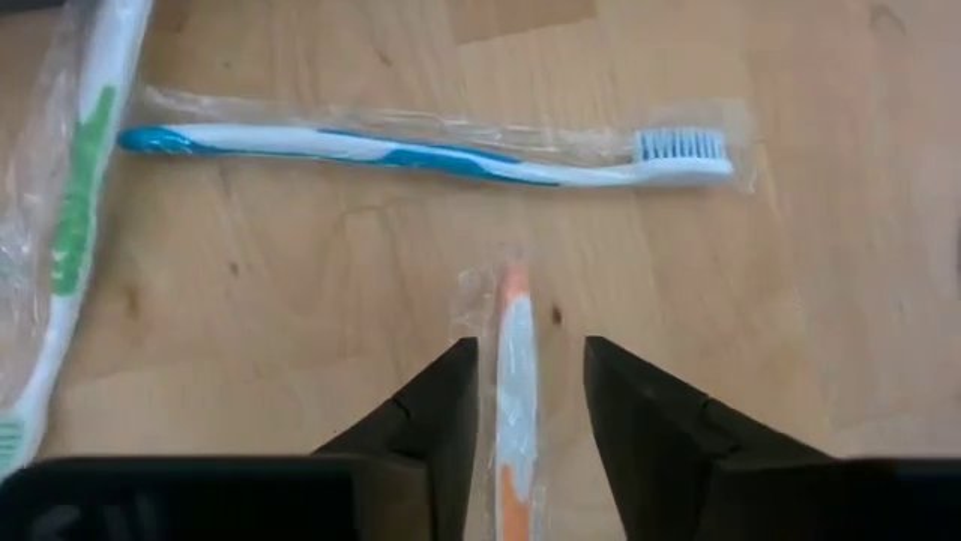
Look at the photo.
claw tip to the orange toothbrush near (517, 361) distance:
45 millimeters
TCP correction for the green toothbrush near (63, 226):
134 millimeters to the left, 19 millimeters up
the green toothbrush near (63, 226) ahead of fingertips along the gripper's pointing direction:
41 millimeters
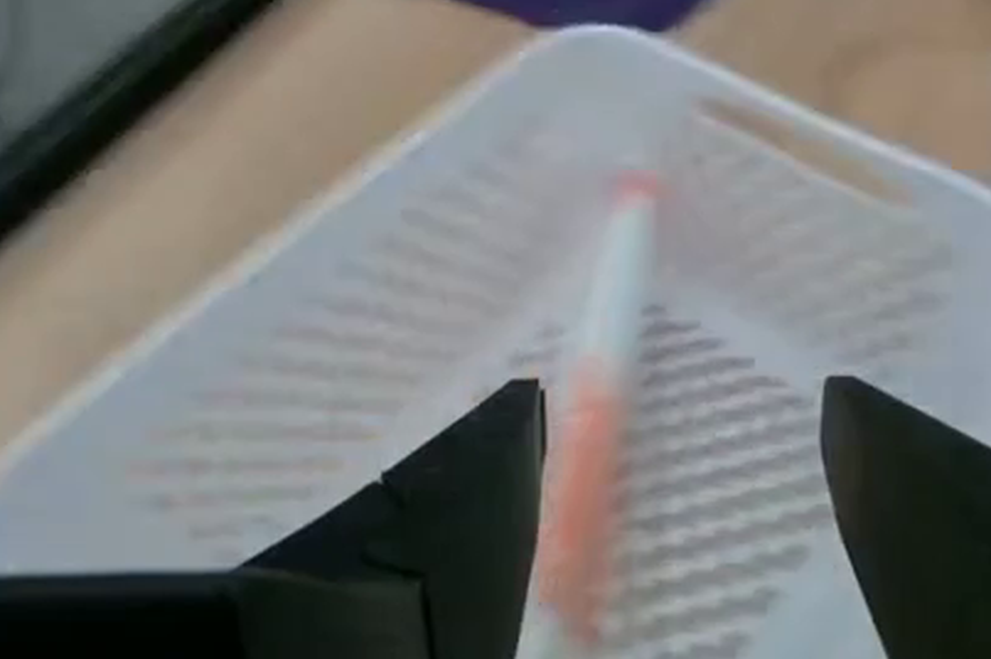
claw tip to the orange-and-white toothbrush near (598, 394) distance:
130 millimeters
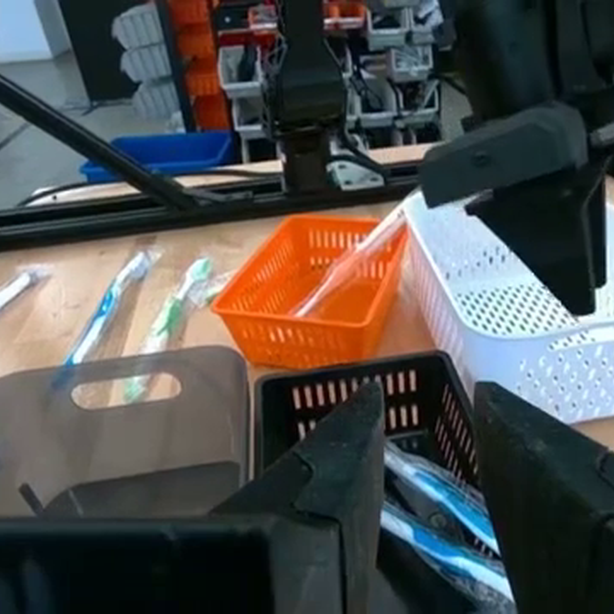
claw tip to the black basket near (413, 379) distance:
224 millimeters
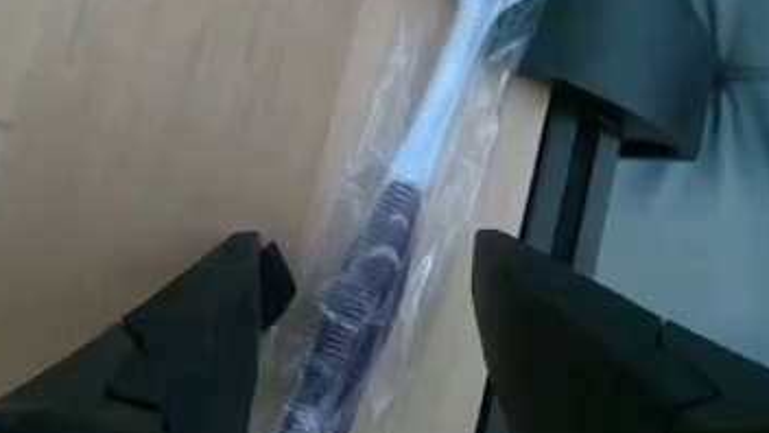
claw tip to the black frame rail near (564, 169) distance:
46 millimeters
